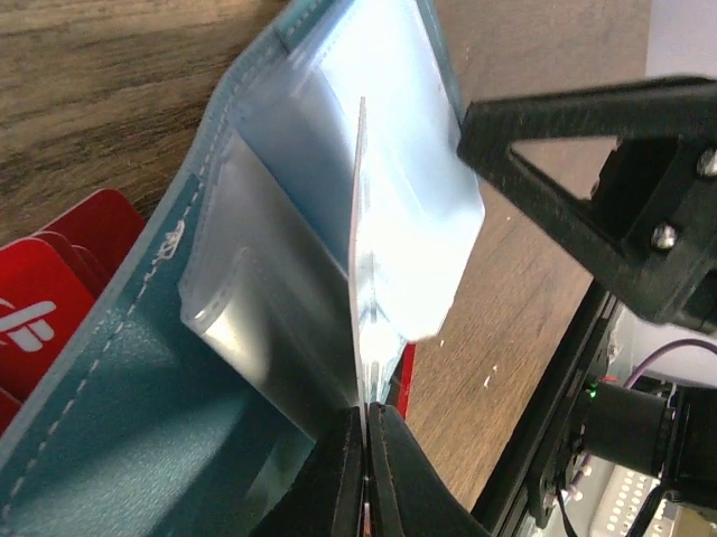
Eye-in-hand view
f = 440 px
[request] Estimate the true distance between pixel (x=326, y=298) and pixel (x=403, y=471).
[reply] My estimate is 2.3 in.
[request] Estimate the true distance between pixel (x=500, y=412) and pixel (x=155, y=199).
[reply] My estimate is 9.1 in.
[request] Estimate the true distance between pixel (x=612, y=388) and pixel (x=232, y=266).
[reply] My estimate is 14.6 in.
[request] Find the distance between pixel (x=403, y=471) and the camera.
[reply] Depth: 2.5 in.
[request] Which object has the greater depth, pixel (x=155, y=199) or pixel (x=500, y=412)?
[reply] It's pixel (x=500, y=412).
